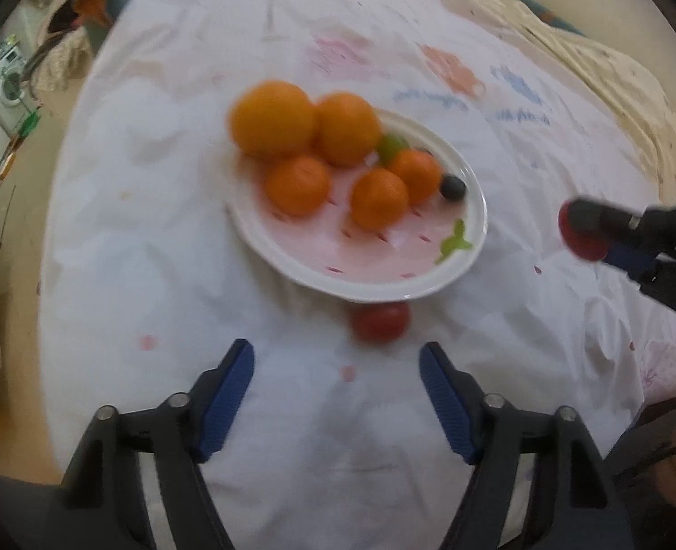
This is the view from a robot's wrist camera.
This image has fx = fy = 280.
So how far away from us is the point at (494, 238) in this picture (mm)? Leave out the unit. 203
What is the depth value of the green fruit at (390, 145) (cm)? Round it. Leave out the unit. 21
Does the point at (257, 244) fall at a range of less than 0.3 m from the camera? yes
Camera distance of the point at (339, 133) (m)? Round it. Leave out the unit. 0.19
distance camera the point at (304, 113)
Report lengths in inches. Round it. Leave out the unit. 6
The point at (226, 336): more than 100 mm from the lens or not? yes
